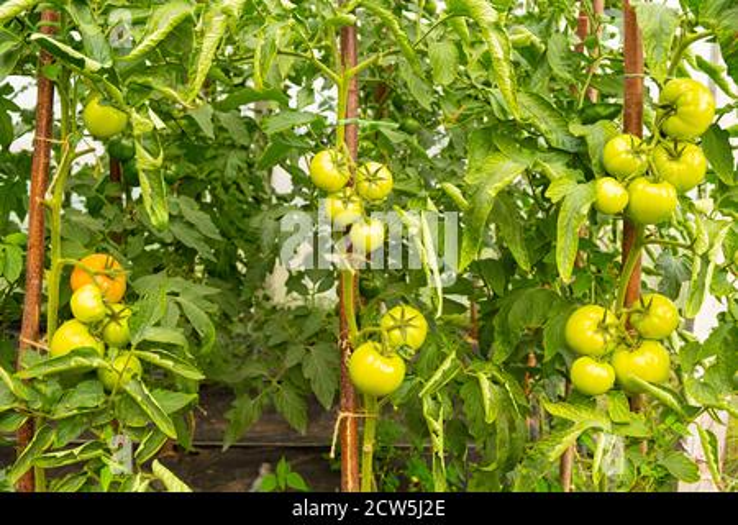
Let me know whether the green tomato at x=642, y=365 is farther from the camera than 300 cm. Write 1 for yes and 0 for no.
0
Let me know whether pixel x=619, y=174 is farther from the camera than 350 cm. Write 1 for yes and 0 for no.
0
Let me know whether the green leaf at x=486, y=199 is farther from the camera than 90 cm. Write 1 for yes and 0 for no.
1
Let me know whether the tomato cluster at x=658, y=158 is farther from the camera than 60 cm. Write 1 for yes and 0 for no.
1
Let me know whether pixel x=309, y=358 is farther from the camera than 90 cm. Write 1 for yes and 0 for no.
1
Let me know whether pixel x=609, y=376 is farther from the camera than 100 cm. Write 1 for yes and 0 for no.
1
